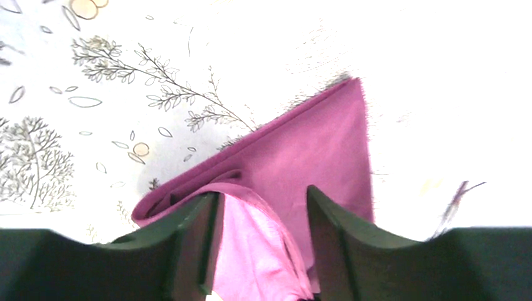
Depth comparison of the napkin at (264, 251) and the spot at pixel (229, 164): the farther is the napkin at (264, 251).
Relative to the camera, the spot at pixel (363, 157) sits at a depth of 23 centimetres.
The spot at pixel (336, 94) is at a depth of 19 centimetres.
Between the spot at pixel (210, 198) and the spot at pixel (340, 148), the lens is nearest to the spot at pixel (210, 198).
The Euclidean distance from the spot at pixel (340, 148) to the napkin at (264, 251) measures 10 centimetres.
